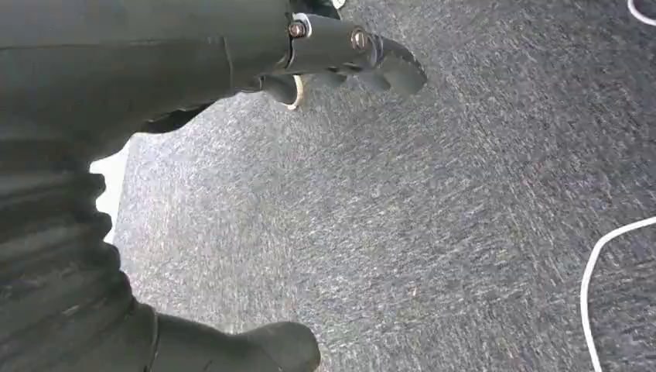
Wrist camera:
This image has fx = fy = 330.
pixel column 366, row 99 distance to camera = 732 mm
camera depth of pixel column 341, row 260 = 654 mm
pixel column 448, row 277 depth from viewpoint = 526 mm
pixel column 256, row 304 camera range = 759 mm
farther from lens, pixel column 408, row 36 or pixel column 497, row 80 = pixel column 408, row 36
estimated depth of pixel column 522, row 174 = 503 mm
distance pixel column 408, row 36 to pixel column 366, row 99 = 165 mm
